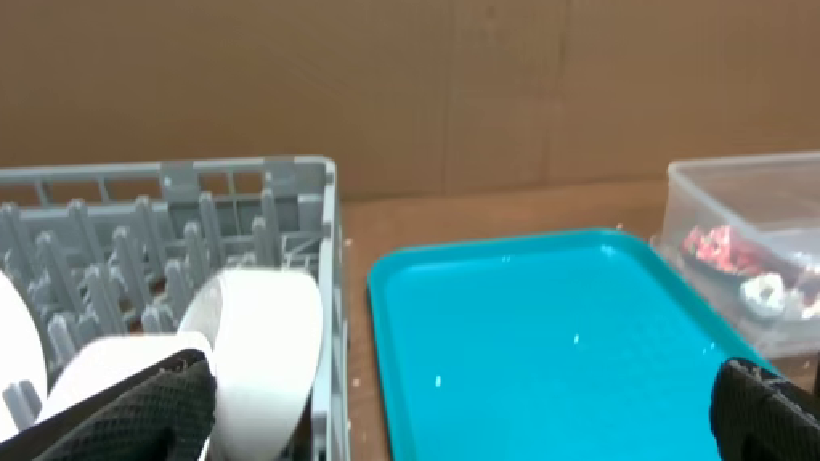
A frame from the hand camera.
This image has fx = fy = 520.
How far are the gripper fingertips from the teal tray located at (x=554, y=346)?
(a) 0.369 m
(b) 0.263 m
a

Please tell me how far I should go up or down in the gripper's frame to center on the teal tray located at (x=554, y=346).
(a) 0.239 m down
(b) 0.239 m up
a

